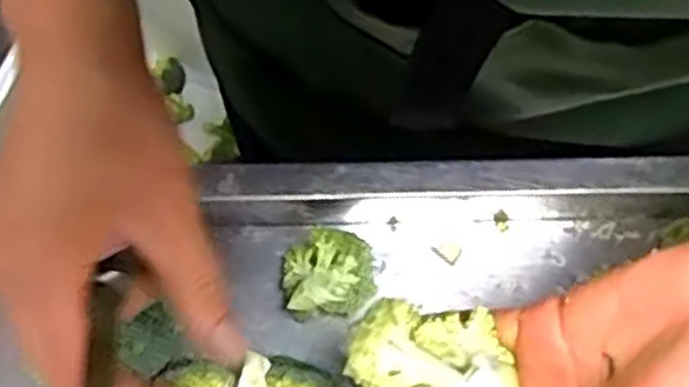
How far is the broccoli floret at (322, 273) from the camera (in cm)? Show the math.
Edge pixels: (280, 273), (374, 273)
Physical size ≈ 5.0 cm
Apparent size = 374 − 280 = 94 px
Focal length ≈ 880 px
Depth = focal length × physical size ÷ apparent size = 880 × 5.0 ÷ 94 = 46.8 cm
